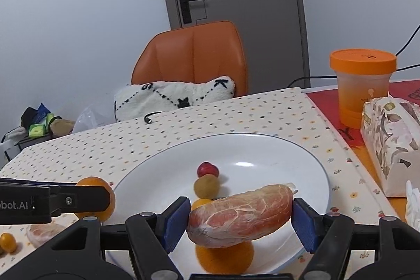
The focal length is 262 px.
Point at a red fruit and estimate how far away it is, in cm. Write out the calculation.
Pixel: (207, 169)
Endpoints: (196, 169), (218, 169)
Span in pixels = 218 - 196 = 22 px
True span ≈ 2.3 cm
Depth = focal length · true span / span in pixels = 262 · 2.3 / 22 = 27.4 cm
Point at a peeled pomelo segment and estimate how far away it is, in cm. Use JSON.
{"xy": [240, 220], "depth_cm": 12.4}
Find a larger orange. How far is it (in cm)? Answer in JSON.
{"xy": [226, 258], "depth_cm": 16.0}
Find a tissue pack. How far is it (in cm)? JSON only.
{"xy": [408, 146], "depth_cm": 20.6}
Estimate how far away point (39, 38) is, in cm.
137.3
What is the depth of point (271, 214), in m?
0.128
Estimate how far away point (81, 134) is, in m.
0.521
